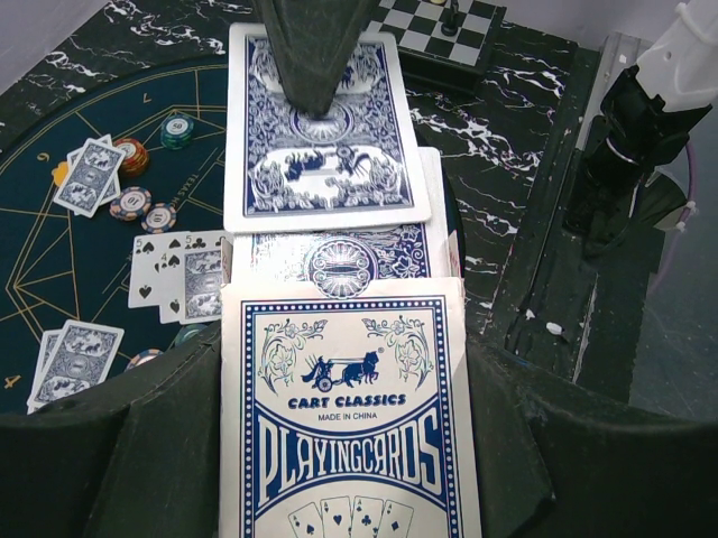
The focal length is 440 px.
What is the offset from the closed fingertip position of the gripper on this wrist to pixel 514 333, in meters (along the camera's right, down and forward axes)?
(0.177, 0.047, 0.319)

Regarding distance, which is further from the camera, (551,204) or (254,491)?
(551,204)

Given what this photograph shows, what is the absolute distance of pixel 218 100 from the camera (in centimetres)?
59.2

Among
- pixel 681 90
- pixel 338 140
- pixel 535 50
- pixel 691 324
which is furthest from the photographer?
pixel 535 50

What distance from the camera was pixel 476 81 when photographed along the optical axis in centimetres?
59.1

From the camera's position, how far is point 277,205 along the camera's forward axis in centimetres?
13.4

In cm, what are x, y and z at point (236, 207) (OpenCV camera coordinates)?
(-3.5, -2.0, 13.3)

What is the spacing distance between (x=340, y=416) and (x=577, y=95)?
678 millimetres

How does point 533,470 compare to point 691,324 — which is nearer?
point 533,470

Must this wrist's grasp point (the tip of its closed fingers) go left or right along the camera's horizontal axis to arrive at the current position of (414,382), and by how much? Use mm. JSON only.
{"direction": "right", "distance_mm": 18}

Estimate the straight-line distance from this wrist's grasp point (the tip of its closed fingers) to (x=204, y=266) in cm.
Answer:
36.8

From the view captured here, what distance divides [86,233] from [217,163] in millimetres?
170

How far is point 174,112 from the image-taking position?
0.581m

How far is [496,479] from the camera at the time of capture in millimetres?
94

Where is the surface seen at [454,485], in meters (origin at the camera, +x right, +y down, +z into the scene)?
(0.026, 0.052, 0.107)

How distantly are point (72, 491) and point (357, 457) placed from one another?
6.7cm

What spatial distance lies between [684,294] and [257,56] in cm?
54.1

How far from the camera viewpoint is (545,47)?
0.667 m

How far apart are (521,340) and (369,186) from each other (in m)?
0.384

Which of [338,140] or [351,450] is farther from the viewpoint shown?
[338,140]

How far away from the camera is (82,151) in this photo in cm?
52.4

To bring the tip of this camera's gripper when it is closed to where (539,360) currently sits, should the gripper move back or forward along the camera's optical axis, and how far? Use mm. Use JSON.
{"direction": "forward", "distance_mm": 305}

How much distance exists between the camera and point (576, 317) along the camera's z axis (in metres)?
0.475

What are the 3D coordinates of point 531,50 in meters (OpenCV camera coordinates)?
(0.275, -0.337, 0.662)

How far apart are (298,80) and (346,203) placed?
0.152 ft

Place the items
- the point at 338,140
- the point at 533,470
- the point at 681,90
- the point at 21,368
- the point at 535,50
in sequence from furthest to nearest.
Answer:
the point at 535,50 > the point at 21,368 > the point at 681,90 > the point at 338,140 > the point at 533,470

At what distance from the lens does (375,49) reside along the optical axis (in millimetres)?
161
